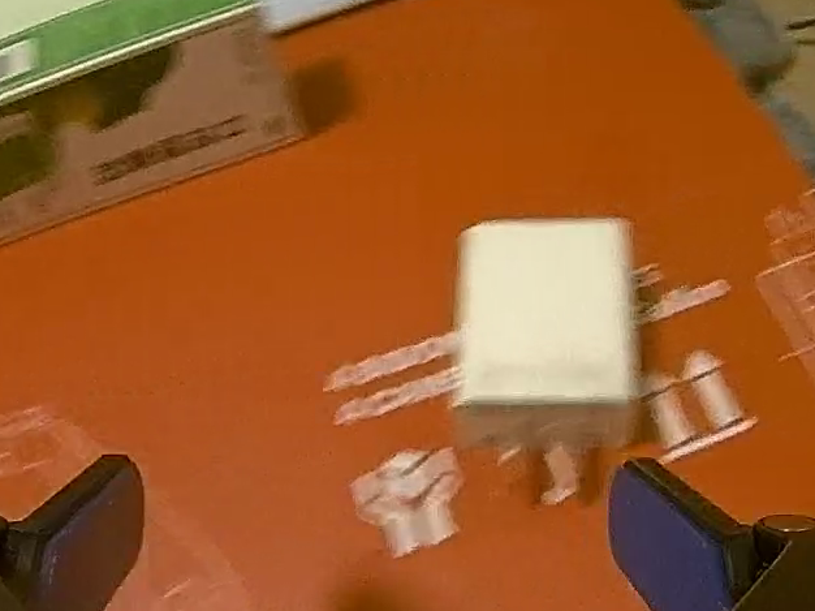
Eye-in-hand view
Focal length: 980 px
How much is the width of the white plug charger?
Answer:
Around 1.6 inches, I'd say.
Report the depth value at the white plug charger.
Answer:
8.9 inches or so.
